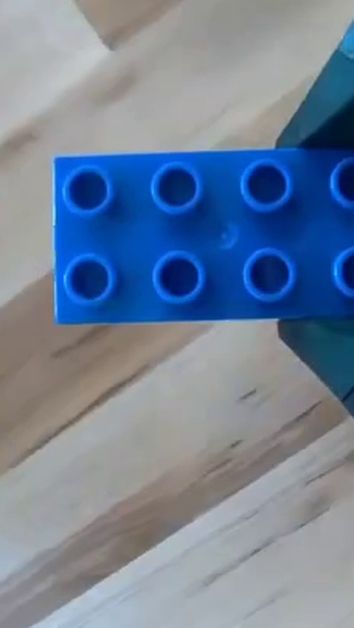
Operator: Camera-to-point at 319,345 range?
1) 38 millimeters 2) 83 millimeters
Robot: 2)
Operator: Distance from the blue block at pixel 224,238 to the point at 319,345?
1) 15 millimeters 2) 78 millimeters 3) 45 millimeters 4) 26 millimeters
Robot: 4)
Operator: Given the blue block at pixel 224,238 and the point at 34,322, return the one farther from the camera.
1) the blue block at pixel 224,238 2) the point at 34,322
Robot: 2)
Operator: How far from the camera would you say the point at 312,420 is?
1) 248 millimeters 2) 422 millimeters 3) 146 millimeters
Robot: 3)
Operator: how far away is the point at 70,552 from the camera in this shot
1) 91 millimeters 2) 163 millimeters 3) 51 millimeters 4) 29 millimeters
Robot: 2)
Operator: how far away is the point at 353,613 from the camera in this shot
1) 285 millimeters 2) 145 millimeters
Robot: 2)
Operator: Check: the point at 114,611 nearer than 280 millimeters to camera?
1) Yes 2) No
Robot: 1)
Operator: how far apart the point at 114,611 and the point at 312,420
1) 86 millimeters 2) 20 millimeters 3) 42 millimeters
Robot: 1)
